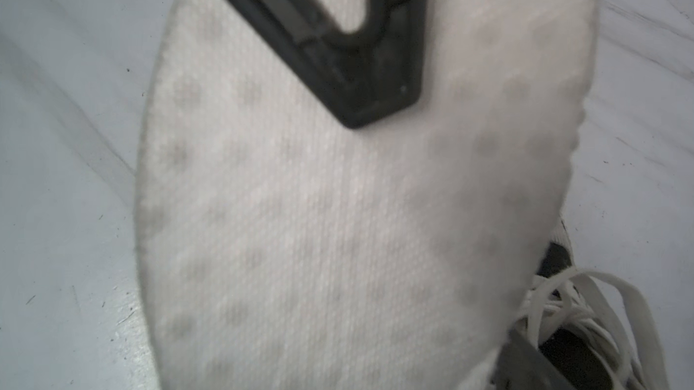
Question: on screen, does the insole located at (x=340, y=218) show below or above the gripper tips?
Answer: The insole located at (x=340, y=218) appears above the gripper tips in the camera image.

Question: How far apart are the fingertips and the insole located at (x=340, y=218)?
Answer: I'd put it at 0.054 m.

